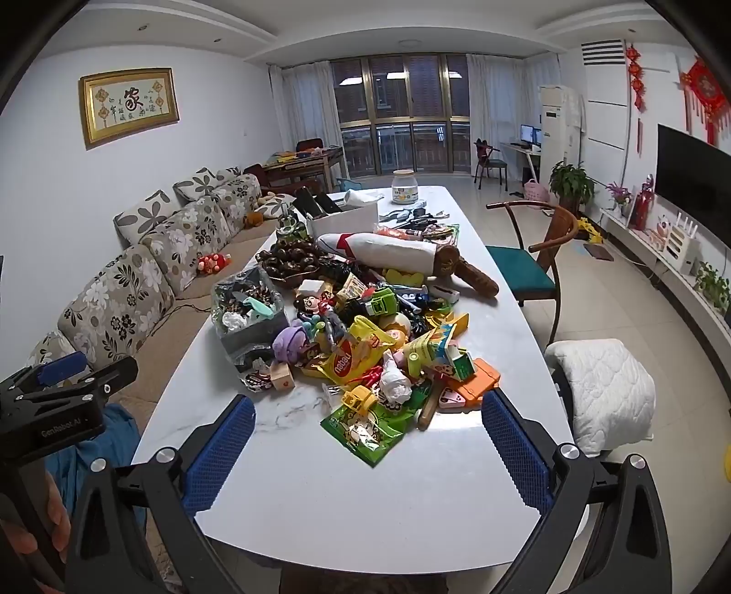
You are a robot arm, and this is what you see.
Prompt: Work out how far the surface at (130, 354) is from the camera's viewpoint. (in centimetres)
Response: 110.7 centimetres.

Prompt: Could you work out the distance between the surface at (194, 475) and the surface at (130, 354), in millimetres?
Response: 1627 millimetres.

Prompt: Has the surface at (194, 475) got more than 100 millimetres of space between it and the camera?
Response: No.

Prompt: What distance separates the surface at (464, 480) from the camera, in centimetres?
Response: 31.8 centimetres.

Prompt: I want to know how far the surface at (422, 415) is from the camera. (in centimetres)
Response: 39.1 centimetres.

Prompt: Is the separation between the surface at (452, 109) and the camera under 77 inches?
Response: No.

